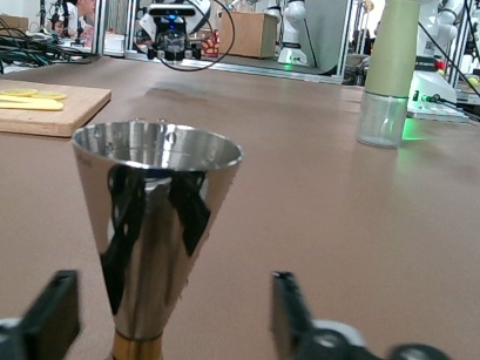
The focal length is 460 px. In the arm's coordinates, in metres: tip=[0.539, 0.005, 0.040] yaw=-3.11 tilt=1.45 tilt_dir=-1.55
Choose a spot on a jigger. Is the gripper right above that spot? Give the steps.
Jigger: pixel (155, 177)
Where the gripper would land: below the picture
Offset right in the picture: about -0.007 m
Offset up in the picture: about -0.049 m (as if seen from straight overhead; perspective puts the point's pixel above the landing spot)
Picture right, in the arm's axes = (cos(yaw), sin(yaw)) = (cos(-3.11), sin(-3.11)) = (-1.000, -0.032)
Picture up, in the arm's axes = (-sin(yaw), cos(yaw)) = (0.032, -1.000)
Move = offset right * picture right + offset up * picture up = -0.007 * (-1.000, -0.032) + (-0.049) * (0.032, -1.000) = (0.005, 0.049) m
Target = tip + move = (0.539, 0.005) + (0.005, 0.049) = (0.544, 0.054) m
Length of the move = sqrt(0.005^2 + 0.049^2) = 0.049 m
Lined up (within 0.02 m)? 0.049 >= 0.02, so no
